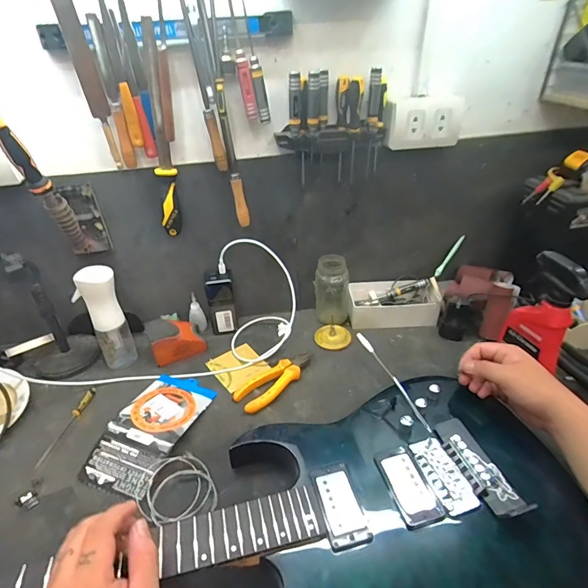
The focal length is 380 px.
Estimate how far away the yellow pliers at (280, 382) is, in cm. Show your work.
Opposite edges: (244, 406), (310, 357)
Physical size across the view: about 14.2 cm
Apparent size = sqrt((310 - 244)^2 + (406 - 357)^2) = 82 px
Depth = focal length * physical size / apparent size = 380 * 14.2 / 82 = 65.8 cm
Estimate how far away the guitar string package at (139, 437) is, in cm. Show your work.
Opposite edges: (187, 378), (105, 490)
Physical size across the view: about 21.1 cm
Apparent size = sqrt((187 - 105)^2 + (490 - 378)^2) = 139 px
Depth = focal length * physical size / apparent size = 380 * 21.1 / 139 = 57.7 cm
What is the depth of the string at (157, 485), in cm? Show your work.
Opposite edges: (136, 502), (212, 477)
Physical size across the view: about 10.4 cm
Apparent size = sqrt((212 - 136)^2 + (502 - 477)^2) = 80 px
Depth = focal length * physical size / apparent size = 380 * 10.4 / 80 = 49.4 cm
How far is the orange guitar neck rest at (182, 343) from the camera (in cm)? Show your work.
Opposite edges: (154, 359), (205, 341)
Physical size across the view: about 10.1 cm
Apparent size = sqrt((205 - 154)^2 + (359 - 341)^2) = 54 px
Depth = focal length * physical size / apparent size = 380 * 10.1 / 54 = 71.1 cm
